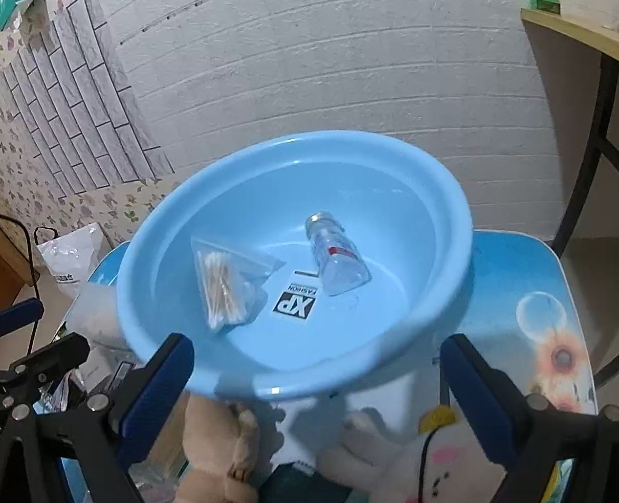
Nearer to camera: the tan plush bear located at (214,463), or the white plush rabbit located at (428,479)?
It looks like the white plush rabbit is nearer.
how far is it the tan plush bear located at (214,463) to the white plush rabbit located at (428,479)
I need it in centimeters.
~12.0 cm
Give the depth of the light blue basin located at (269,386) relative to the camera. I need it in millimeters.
Around 123 mm.
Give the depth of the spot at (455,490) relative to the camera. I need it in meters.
0.097 m, roughly.
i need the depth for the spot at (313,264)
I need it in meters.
Somewhere near 0.298 m.
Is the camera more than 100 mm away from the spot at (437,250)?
Yes
